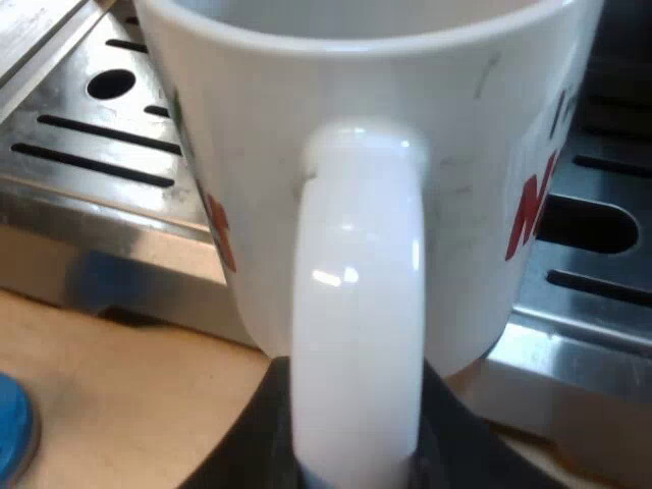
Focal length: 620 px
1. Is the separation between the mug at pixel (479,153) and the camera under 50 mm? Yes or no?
No
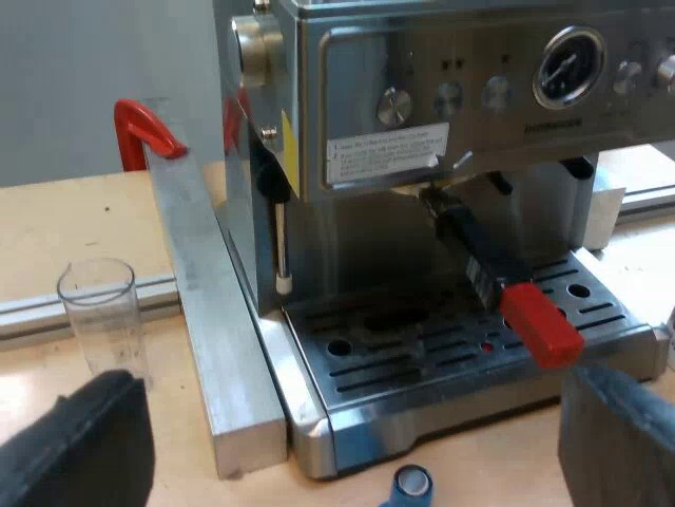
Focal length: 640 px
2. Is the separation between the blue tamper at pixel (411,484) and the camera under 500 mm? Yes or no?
Yes
